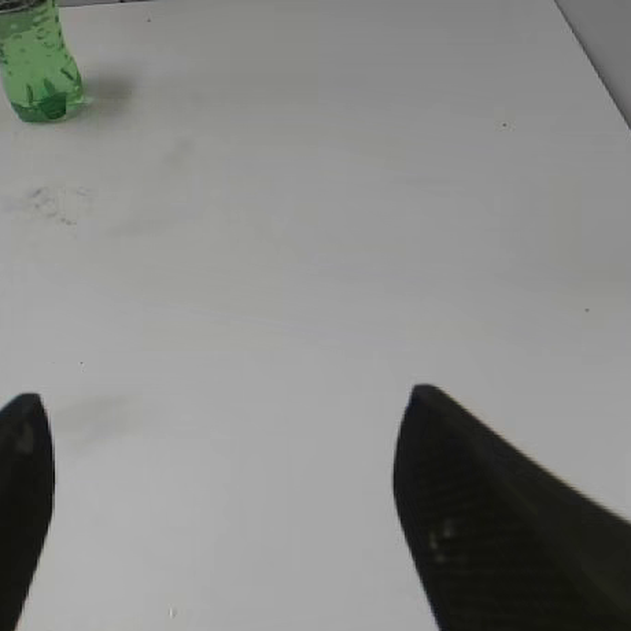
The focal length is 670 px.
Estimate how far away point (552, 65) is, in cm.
54.1
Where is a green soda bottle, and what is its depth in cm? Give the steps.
Position in the image: (43, 82)
Endpoints: (0, 66), (63, 41)
Span in the image = sqrt((63 - 0)^2 + (66 - 41)^2) = 68 px
Physical span ≈ 5.1 cm
Distance = focal length * physical span / span in the image = 670 * 5.1 / 68 = 50.2 cm
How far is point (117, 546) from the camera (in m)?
0.339
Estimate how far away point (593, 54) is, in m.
0.550
